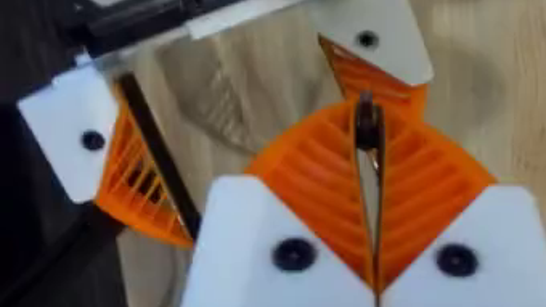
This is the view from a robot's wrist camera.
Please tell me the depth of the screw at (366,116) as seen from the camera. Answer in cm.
19.0 cm
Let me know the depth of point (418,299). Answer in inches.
5.1 in
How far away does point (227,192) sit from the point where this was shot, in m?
0.165 m
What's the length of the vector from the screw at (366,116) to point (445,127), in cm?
25.4 cm
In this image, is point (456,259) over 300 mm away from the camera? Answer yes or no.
no
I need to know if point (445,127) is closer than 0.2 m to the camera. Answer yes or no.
no
